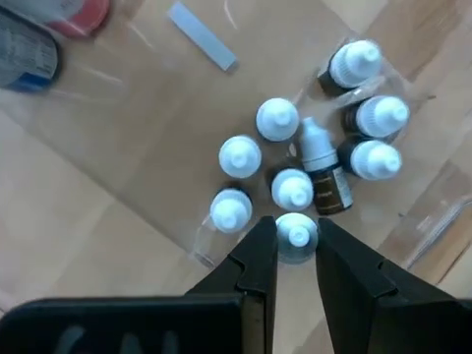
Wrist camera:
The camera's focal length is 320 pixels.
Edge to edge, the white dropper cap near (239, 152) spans 0.7 inches.
